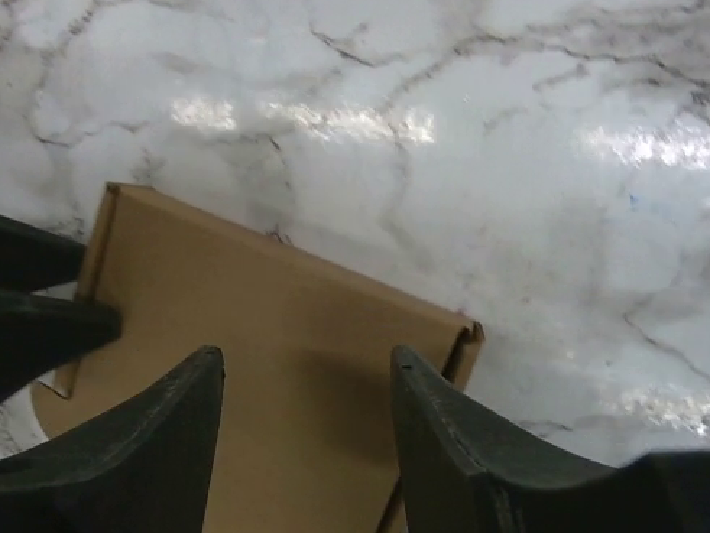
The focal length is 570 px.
**Question:** What's the 3D distance the spot at 599,259 to the box at pixel 282,354 (centimetres)? Round it.
**Answer:** 10

**Question:** Estimate how far from the lens the box at pixel 282,354 is. In centimetres, please. Round it.
**Answer:** 18

**Question:** Taking depth into account, what's the distance between the spot at 527,148 and the spot at 282,467 (centimetres)? Round it.
**Answer:** 13

**Question:** What is the distance between the camera and the spot at 385,109 (centimetres)? Round it.
**Answer:** 19

**Question:** Camera distance of the spot at 599,259 (centimetres)? Round it.
**Answer:** 18

**Question:** How much distance separates the camera from the spot at 272,432 (centimetres)? Round it.
**Answer:** 18

**Question:** How far is the spot at 272,432 from the spot at 385,109 (centimetres)? Round it.
**Answer:** 11

**Question:** How far is it from the spot at 295,152 over to the spot at 433,119 (centimetres)? Round it.
**Answer:** 5

